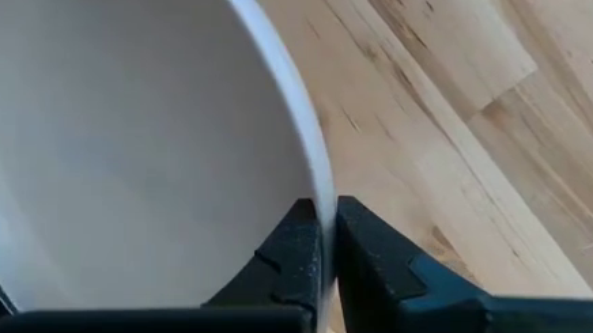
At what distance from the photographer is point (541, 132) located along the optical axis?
0.224 m

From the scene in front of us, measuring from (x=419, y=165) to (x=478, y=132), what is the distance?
34 mm

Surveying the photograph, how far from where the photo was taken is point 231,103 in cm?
12.1

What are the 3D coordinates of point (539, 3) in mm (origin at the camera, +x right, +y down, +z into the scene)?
(117, -79, 211)

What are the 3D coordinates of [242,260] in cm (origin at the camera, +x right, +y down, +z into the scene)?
(-1.6, 2.8, 13.4)

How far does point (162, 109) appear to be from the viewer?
0.136m

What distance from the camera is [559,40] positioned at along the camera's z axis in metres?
0.213

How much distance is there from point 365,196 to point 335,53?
0.264ft

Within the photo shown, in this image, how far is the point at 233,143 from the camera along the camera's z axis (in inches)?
4.94

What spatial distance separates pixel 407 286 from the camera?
0.066m

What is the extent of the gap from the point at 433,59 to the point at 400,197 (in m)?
0.076

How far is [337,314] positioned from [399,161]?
0.333ft

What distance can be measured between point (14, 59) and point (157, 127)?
0.198ft

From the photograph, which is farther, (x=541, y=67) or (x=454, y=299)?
(x=541, y=67)

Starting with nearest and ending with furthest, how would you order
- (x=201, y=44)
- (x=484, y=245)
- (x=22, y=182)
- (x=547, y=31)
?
(x=201, y=44) < (x=22, y=182) < (x=547, y=31) < (x=484, y=245)

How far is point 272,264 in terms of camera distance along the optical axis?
0.072 meters

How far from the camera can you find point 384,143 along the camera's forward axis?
9.49 inches

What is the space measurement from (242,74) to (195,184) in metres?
0.042

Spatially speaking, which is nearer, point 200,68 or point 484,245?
point 200,68

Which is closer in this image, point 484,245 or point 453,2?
point 453,2

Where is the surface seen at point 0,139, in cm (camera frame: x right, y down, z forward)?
(-11.2, -1.0, 16.3)

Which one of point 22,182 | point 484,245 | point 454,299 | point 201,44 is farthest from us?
point 484,245

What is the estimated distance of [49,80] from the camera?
0.149m
